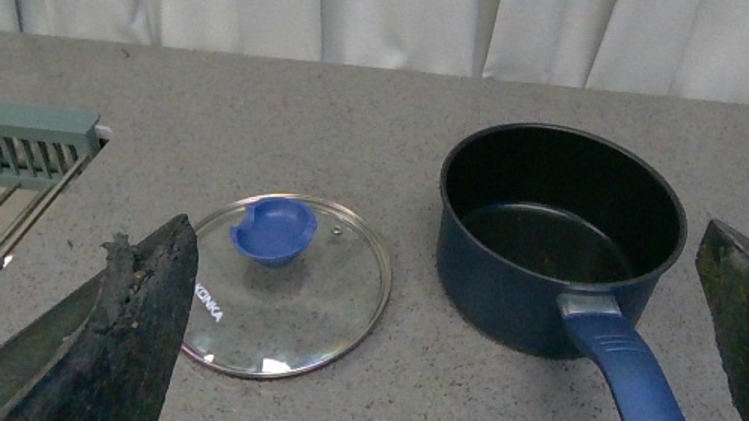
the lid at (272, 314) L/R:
left
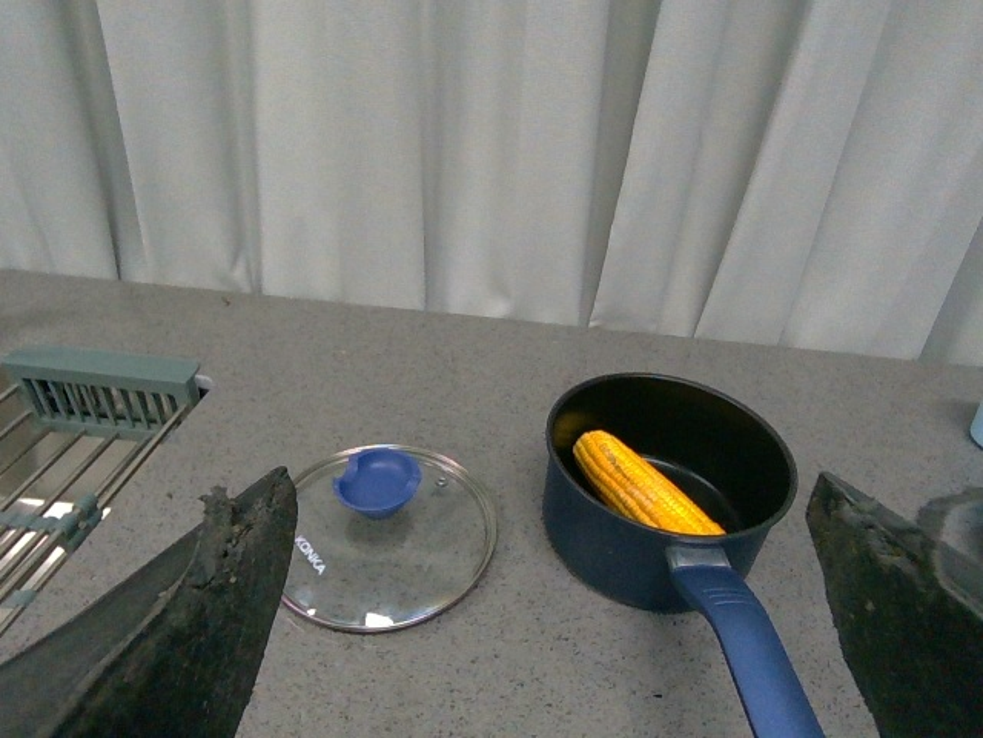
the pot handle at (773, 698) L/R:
right
